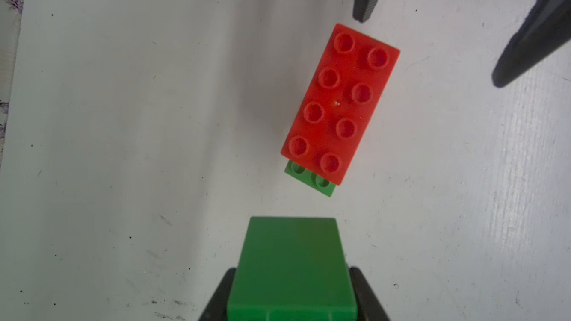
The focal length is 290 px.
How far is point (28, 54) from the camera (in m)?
0.338
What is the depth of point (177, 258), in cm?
29.5
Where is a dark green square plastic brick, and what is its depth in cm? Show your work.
Location: (293, 307)
Edges: (229, 298), (354, 298)
Size in the image = 354 - 229 = 125 px
Actual size ≈ 3.0 cm
Distance from the camera = focal length × actual size / size in the image = 290 × 3.0 / 125 = 7.0 cm
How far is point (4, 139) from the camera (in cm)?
36.5
